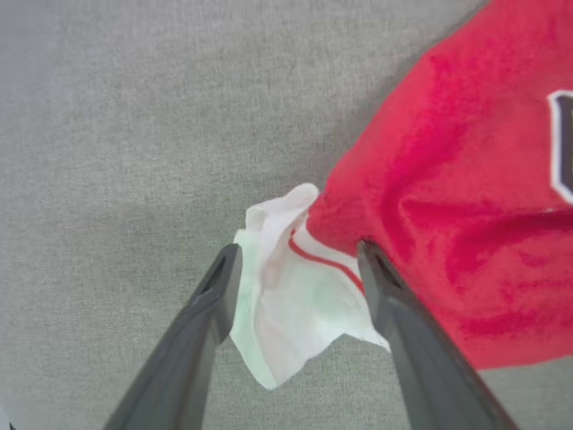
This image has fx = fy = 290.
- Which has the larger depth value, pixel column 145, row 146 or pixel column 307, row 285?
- Pixel column 145, row 146.
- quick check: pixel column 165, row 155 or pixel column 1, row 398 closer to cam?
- Pixel column 165, row 155.
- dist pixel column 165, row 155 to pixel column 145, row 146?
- 1.4 centimeters.
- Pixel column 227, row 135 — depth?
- 15.4 centimeters.
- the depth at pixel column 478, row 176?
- 12.4 centimeters.
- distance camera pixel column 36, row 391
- 18.3 centimeters.
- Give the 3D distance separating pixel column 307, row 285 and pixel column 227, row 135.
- 8.6 centimeters.
